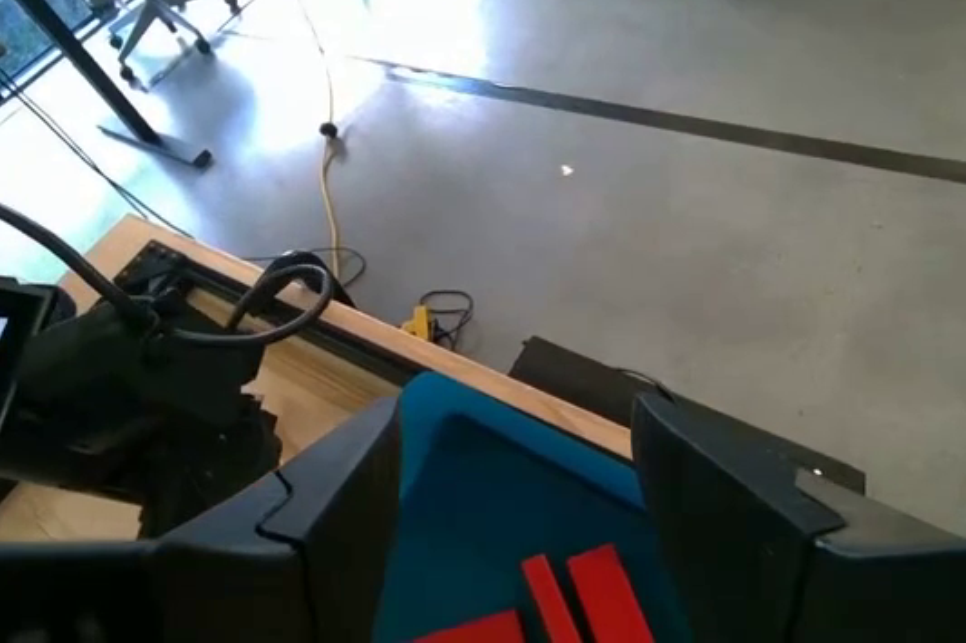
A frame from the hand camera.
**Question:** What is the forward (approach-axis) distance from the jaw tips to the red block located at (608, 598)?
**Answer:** 16.1 cm

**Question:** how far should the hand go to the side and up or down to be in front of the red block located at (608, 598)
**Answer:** right by 7.0 cm; down by 21.1 cm

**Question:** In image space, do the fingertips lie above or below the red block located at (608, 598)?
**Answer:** above

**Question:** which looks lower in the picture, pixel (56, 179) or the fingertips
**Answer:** the fingertips

